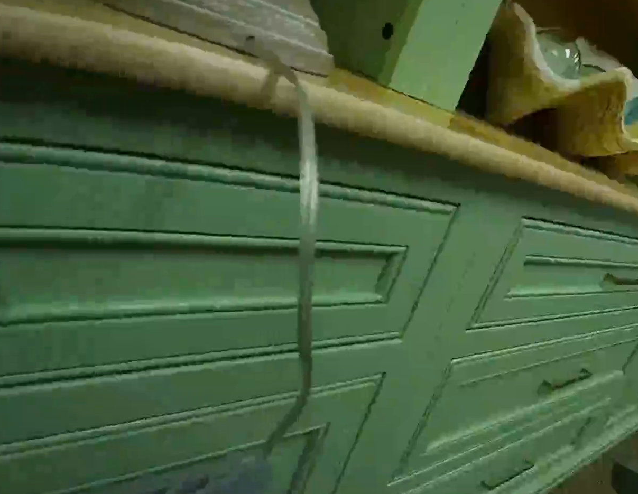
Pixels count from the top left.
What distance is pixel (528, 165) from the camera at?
Roughly 412 millimetres.
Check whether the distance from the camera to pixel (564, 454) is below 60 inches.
Yes.
